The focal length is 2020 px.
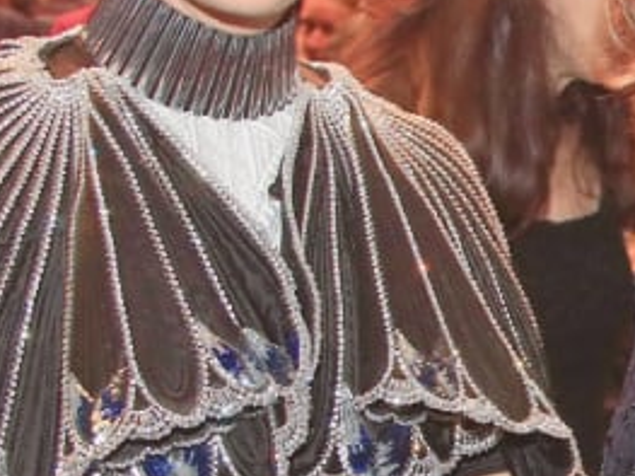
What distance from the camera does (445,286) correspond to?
180 cm

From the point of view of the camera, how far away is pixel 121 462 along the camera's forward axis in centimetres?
159

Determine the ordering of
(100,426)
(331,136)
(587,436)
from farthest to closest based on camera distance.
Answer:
(587,436) > (331,136) > (100,426)

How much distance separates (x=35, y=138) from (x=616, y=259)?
4.22 ft

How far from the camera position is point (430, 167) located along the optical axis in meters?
1.89

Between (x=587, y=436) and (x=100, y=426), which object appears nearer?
(x=100, y=426)

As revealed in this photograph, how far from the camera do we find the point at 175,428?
5.16 feet

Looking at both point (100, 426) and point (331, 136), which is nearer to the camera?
point (100, 426)

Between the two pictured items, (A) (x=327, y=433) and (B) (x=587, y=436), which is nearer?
(A) (x=327, y=433)

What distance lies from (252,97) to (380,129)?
16 cm

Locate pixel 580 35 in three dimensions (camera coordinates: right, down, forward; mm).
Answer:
(357, -275, 2721)

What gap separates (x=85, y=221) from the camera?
1.65 m

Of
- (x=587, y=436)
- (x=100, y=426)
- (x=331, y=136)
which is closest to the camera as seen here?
(x=100, y=426)

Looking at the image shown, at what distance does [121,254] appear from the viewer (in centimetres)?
164

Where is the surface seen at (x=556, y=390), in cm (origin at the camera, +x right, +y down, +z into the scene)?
(32, 20, 270)

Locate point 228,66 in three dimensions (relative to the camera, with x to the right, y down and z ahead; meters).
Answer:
(-0.08, -0.15, 1.74)

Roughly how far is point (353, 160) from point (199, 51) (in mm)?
188

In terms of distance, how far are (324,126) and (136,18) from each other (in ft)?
0.69

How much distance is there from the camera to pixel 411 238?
71.3 inches

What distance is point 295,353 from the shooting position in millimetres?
1670

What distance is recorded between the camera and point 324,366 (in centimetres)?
171

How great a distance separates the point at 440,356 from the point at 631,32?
0.46 metres

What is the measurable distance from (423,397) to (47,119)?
0.39 metres
